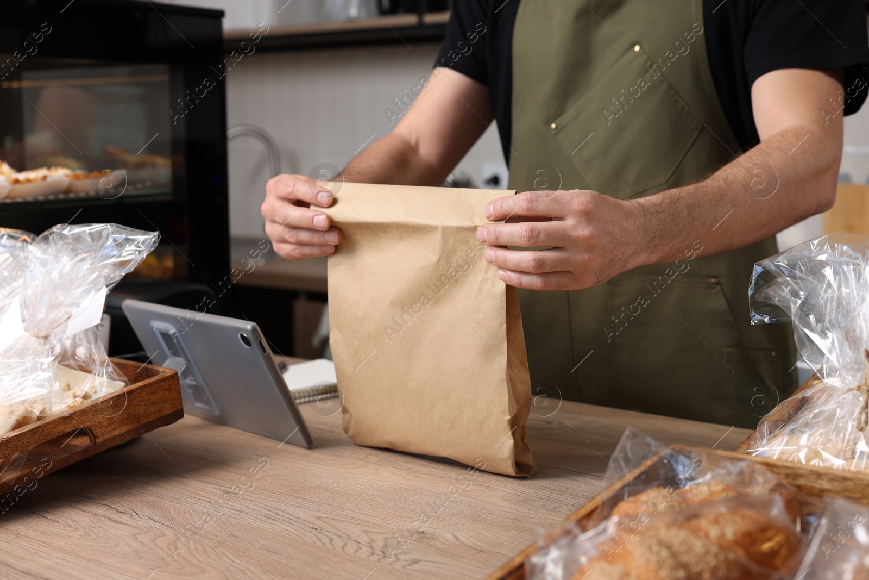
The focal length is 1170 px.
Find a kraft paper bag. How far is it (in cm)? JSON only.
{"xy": [427, 327], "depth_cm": 118.9}
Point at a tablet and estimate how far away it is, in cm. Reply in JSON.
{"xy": [221, 369], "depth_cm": 128.9}
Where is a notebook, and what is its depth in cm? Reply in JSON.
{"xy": [311, 380], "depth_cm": 149.0}
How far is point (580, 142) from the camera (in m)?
1.643
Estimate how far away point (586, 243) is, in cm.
116.0
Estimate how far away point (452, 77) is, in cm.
176.3
